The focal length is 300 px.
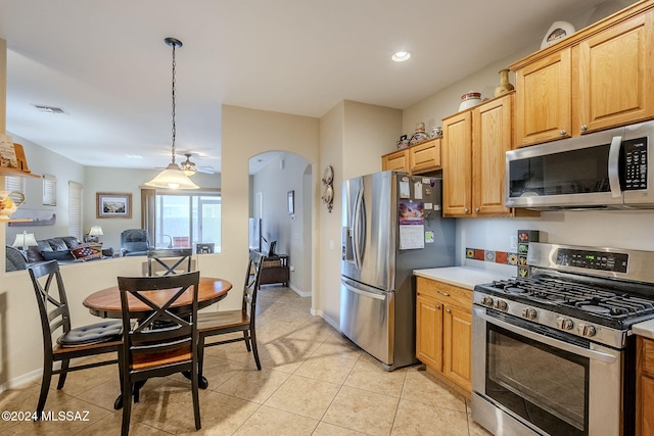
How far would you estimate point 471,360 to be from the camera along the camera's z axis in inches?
80.9

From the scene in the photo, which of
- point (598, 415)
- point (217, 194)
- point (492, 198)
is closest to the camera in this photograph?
point (598, 415)

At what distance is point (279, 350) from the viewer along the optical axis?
3098 mm

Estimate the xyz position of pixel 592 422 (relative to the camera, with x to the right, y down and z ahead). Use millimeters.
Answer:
(1224, 944, 1391)

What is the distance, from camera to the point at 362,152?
362 cm

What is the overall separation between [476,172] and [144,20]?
8.99ft

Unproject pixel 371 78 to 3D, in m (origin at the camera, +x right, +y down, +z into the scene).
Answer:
(0.44, -1.40, 3.00)

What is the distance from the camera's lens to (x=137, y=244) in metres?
7.38

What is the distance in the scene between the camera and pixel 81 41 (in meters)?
2.39

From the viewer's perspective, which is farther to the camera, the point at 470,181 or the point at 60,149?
the point at 60,149

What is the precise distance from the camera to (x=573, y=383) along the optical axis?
1.49m

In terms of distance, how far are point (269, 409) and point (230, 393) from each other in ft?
1.28

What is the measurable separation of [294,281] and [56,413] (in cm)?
381

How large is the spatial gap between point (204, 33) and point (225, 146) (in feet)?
5.05

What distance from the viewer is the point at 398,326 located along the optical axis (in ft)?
8.86

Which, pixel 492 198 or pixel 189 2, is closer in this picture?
pixel 189 2

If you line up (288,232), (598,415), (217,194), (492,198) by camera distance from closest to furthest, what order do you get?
1. (598,415)
2. (492,198)
3. (288,232)
4. (217,194)

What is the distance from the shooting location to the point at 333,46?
2.46 meters

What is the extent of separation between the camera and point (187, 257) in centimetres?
337

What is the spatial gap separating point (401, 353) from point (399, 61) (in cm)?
263

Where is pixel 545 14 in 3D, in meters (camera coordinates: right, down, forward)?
(1.50, -1.40, 2.07)

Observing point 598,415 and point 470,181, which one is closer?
point 598,415

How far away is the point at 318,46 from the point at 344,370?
2.80 meters
